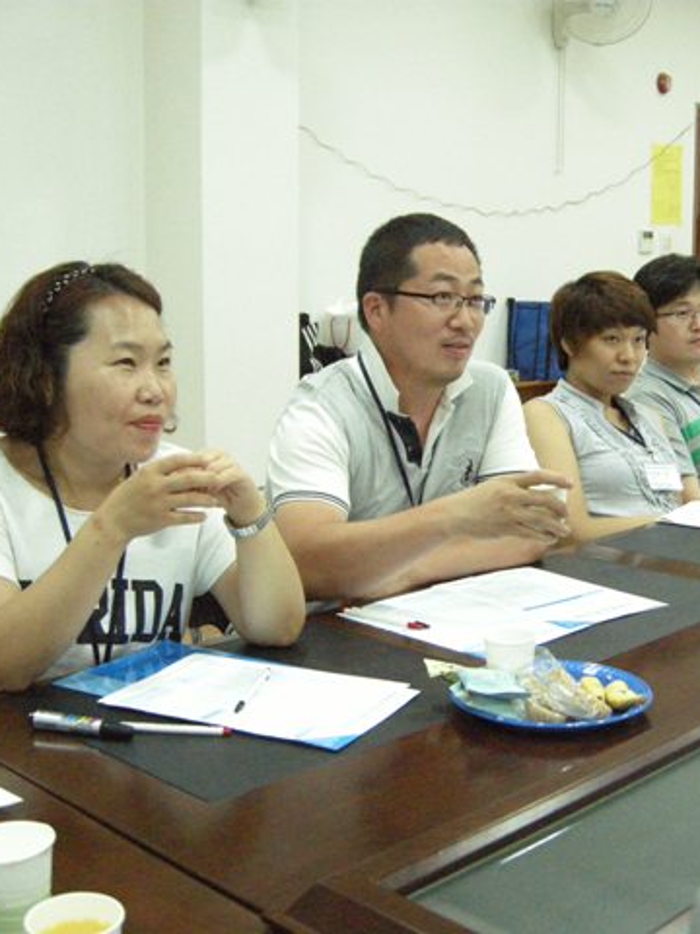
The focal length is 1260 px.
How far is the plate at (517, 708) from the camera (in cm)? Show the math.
Opposite edges: (448, 696), (654, 696)
Physical size parallel to the image plane ≈ 24.1 cm
Apparent size = 654 - 448 = 206 px
Depth = focal length × physical size / apparent size = 1260 × 24.1 / 206 = 147.4 cm
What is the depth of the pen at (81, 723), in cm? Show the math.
Opposite edges: (28, 719), (133, 732)
Physical size parallel to the image plane ≈ 11.3 cm
Apparent size = √((133 - 28)² + (732 - 719)²) = 106 px
Depth = focal length × physical size / apparent size = 1260 × 11.3 / 106 = 134.3 cm
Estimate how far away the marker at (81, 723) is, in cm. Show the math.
Opposite edges: (28, 719), (133, 732)
Physical size parallel to the image plane ≈ 11.3 cm
Apparent size = √((133 - 28)² + (732 - 719)²) = 106 px
Depth = focal length × physical size / apparent size = 1260 × 11.3 / 106 = 134.3 cm
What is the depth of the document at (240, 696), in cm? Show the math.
Opposite edges: (100, 702), (418, 692)
Physical size parallel to the image plane ≈ 37.5 cm
Apparent size = √((418 - 100)² + (702 - 692)²) = 318 px
Depth = focal length × physical size / apparent size = 1260 × 37.5 / 318 = 148.6 cm
